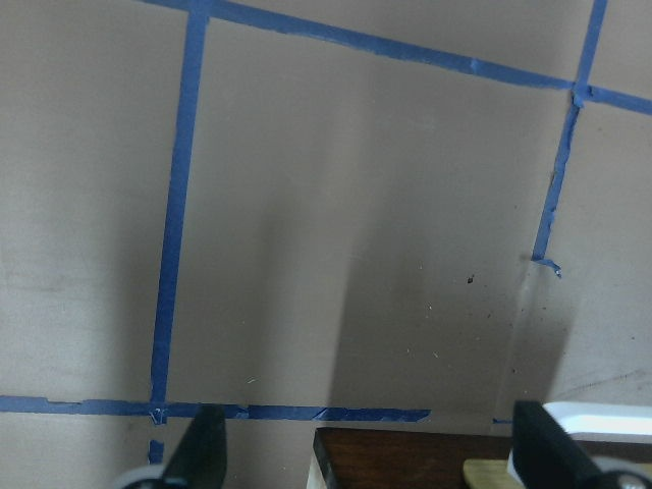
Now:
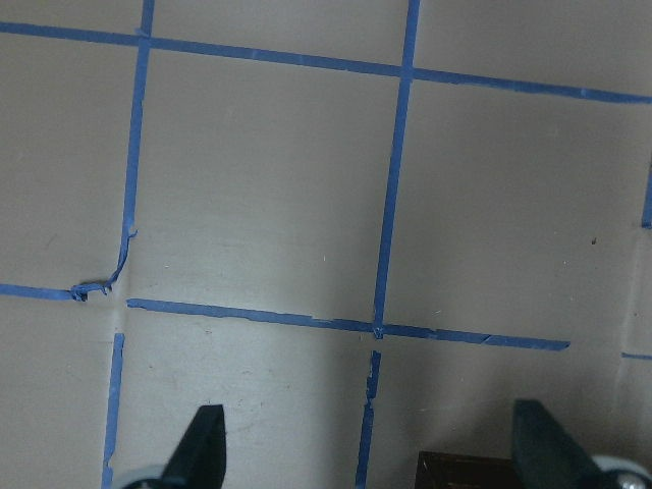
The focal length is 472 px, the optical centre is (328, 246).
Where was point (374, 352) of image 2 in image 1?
[153, 444]
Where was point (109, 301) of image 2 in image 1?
out of view
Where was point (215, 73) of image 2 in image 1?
out of view
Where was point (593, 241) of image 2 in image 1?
[469, 280]
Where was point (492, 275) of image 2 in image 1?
[331, 328]
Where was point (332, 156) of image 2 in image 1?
[69, 141]
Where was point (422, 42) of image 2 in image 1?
out of view
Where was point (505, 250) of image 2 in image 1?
[351, 292]
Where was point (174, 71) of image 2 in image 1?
out of view
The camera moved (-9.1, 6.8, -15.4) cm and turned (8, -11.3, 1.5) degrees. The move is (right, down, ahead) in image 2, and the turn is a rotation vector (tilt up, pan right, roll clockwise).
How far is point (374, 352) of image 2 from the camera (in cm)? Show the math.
Match in image 1: (153, 444)
Lens distortion: small
Without the rotation = (153, 444) rotated by (-8, 11.3, -1.5) degrees = (251, 517)
Shift in y = 517 − 352 = 165 px
Pixels from centre = 517 − 246 = 271 px
Depth = (focal length × move down − pixels from centre × move ahead) / shift = (472 × 6.8 − 271 × (-15.4)) / 165 = (3209.6 − (-4173.4)) / 165 = 7383 / 165 = 44.7 cm
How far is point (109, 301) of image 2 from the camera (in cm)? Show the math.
Match in image 1: out of view, so can't triangulate
Estimated depth ≈ 44.1 cm
